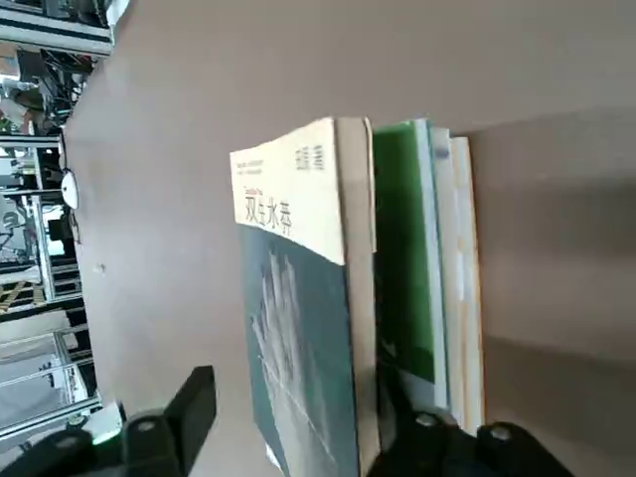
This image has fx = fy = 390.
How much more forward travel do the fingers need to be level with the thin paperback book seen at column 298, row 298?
34 mm.
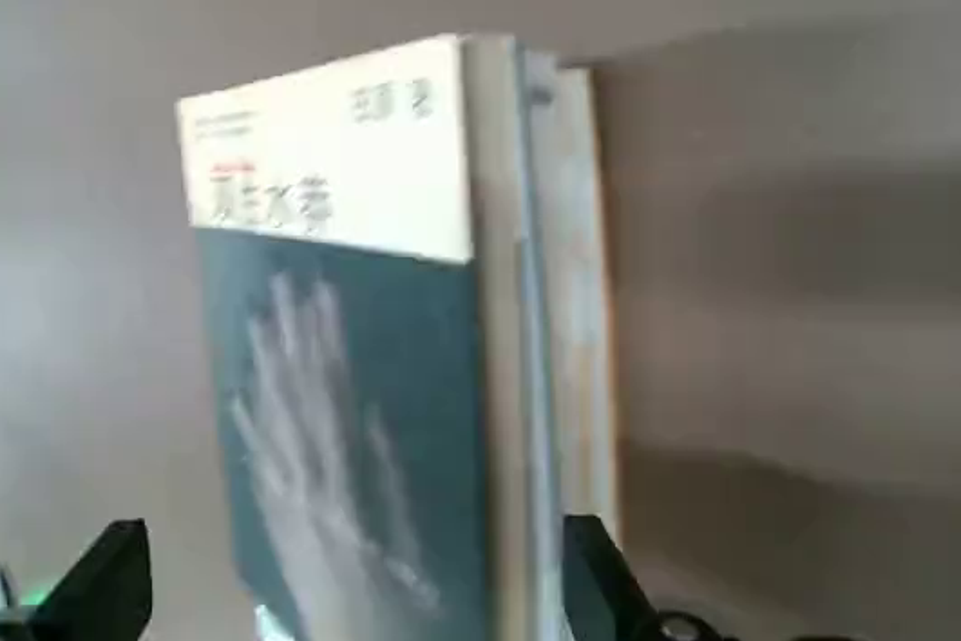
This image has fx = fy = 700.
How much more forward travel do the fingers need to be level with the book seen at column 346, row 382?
61 mm.
